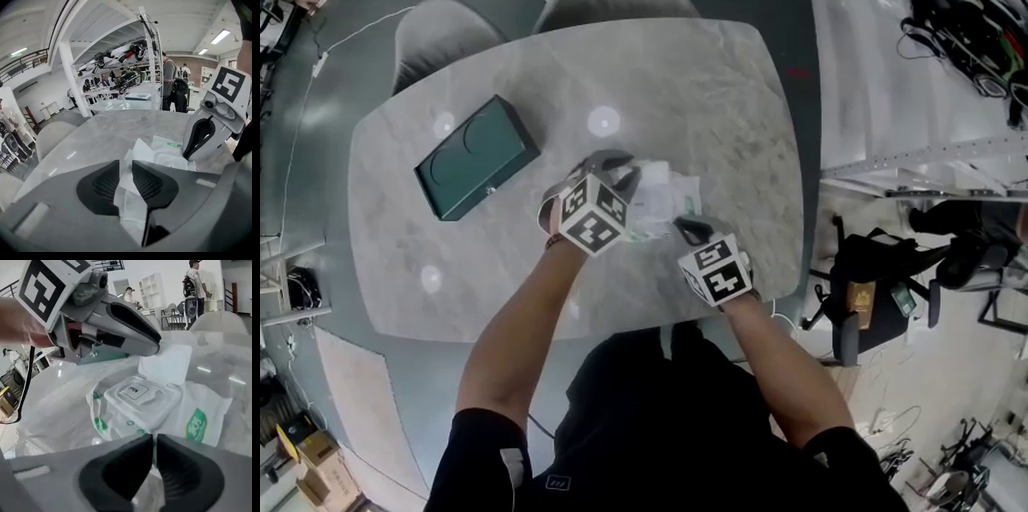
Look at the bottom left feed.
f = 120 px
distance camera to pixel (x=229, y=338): 10.4 in
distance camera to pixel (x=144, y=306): 159.5 in
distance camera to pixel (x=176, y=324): 133.5 in
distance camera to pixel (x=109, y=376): 12.8 in
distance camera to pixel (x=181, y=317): 119.1 in
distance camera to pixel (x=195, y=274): 75.7 in
